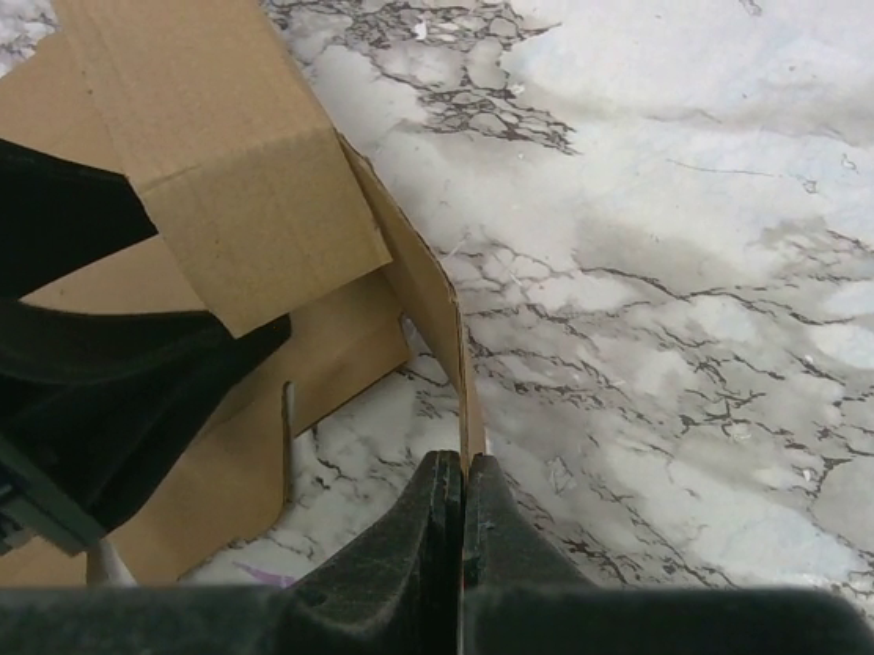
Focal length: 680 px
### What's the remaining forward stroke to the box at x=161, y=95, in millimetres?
Approx. 74 millimetres.

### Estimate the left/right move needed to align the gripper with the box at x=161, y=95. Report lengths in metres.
0.073 metres to the left, approximately.

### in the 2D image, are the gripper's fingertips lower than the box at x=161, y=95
Yes.

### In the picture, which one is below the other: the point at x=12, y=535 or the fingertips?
The point at x=12, y=535 appears below the fingertips in the picture.

